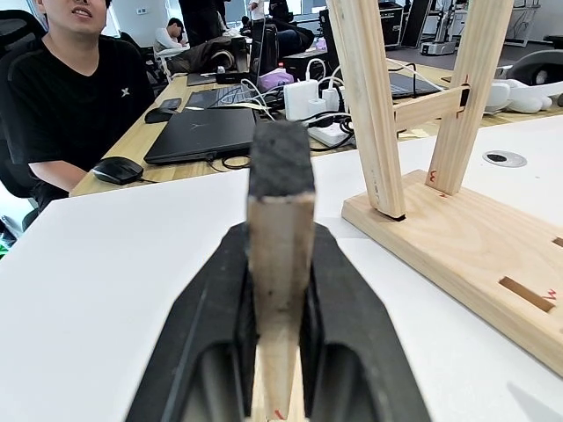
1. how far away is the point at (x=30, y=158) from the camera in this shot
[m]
0.757 m
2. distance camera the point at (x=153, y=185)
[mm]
468 mm
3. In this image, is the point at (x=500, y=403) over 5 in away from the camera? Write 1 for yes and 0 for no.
1
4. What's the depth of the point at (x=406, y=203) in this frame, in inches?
12.5 in
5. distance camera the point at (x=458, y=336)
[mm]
212 mm
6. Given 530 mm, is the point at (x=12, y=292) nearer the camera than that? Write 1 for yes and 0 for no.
1
